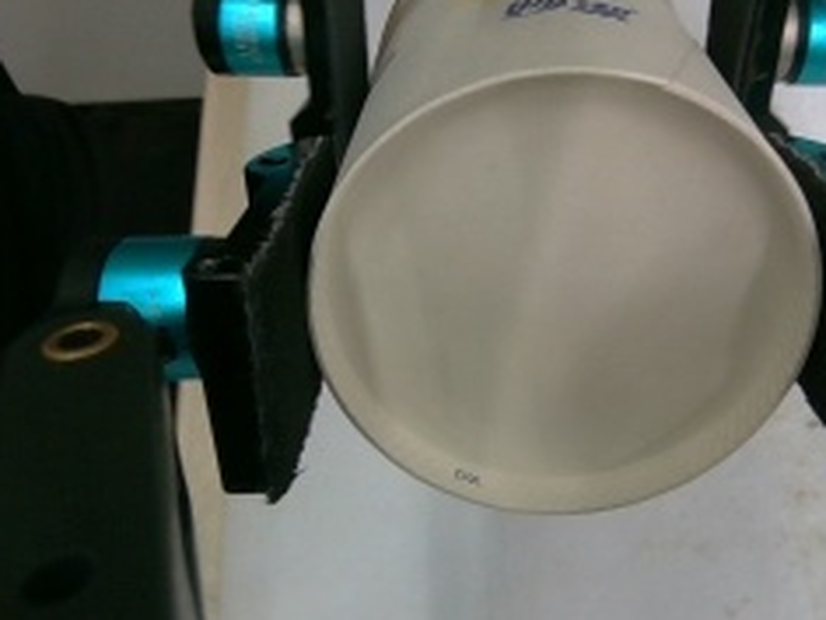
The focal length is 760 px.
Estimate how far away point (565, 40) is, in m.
0.075
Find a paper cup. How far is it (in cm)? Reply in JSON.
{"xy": [565, 271], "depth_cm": 7.8}
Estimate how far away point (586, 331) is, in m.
0.082
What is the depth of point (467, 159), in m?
0.074
